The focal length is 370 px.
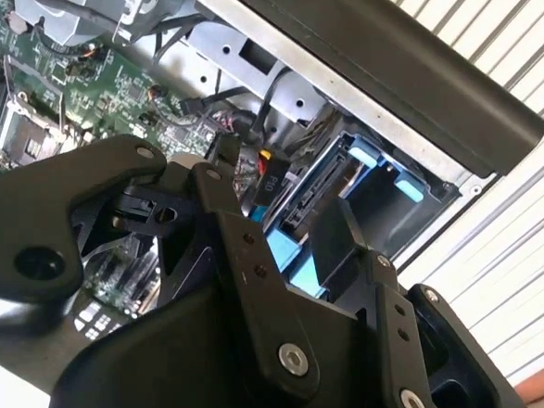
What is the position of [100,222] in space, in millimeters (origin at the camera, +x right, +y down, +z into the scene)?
(-43, 5, 91)

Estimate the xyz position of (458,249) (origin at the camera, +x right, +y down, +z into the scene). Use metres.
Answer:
(0.191, 0.047, 0.375)

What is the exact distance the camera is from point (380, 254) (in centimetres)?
12.1

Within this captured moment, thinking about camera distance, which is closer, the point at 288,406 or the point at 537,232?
the point at 288,406

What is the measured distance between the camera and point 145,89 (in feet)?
1.133

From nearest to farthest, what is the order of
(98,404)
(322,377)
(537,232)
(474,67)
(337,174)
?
(98,404) → (322,377) → (474,67) → (337,174) → (537,232)

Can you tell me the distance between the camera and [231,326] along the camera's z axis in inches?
2.82

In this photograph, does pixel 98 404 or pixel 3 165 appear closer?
pixel 98 404

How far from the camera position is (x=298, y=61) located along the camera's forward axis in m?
0.172

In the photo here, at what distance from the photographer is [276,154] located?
0.149 meters

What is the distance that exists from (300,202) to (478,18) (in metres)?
0.226

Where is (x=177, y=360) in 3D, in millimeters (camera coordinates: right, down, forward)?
(-16, 26, 62)

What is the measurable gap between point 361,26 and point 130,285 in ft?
1.276

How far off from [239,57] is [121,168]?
0.583 feet

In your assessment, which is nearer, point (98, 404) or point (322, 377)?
point (98, 404)

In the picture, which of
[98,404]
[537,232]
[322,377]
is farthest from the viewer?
[537,232]

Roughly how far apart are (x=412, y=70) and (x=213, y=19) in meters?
0.128

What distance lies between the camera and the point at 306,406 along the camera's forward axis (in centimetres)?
6.4

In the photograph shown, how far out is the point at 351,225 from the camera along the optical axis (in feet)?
0.437

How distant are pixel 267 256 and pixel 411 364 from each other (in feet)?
0.124

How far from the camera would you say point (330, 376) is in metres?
0.073

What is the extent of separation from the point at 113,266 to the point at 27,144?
0.164 m

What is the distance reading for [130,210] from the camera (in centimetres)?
9.5
